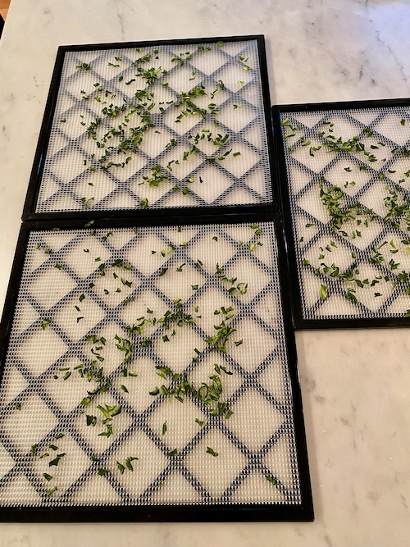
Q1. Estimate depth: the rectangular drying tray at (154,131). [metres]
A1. 0.873 m

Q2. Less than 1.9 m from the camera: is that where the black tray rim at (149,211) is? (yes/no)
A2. yes

